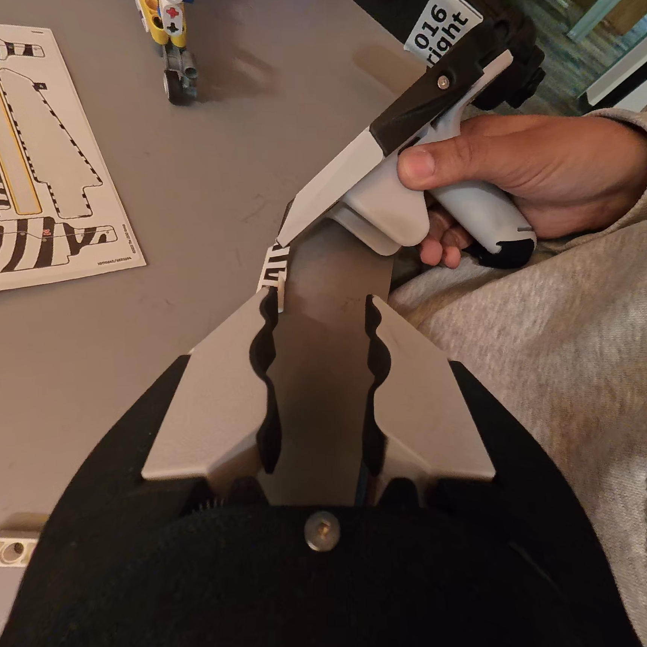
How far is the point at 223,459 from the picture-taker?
0.213ft

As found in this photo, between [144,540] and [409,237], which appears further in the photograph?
[409,237]

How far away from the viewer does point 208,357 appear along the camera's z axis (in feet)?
0.31

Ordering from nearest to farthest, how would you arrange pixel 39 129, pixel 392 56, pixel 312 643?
1. pixel 312 643
2. pixel 39 129
3. pixel 392 56

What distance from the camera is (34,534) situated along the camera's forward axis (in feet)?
0.33

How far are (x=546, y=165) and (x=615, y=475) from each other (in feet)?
0.44

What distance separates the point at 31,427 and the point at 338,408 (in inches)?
4.79

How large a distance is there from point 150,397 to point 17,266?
9.6cm

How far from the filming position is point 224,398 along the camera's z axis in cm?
8.0

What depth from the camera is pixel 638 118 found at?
147mm

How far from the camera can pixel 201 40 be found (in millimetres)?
198

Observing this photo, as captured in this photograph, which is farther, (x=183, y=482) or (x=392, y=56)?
(x=392, y=56)

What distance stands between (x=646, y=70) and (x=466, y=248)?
62.8cm

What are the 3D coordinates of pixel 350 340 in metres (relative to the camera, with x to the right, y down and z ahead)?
(0.015, 0.010, 0.169)

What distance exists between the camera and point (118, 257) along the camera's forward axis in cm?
13.8

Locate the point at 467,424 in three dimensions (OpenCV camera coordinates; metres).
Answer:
(0.035, 0.024, 0.072)

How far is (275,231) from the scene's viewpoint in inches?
6.84

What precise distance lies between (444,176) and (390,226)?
3.3cm

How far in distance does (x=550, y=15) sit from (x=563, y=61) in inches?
24.94

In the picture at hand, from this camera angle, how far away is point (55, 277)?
0.413 feet

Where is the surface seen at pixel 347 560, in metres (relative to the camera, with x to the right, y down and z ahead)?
(0.004, 0.037, 0.047)

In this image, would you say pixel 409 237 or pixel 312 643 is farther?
pixel 409 237

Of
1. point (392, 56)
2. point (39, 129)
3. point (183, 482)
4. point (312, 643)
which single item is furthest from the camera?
point (392, 56)
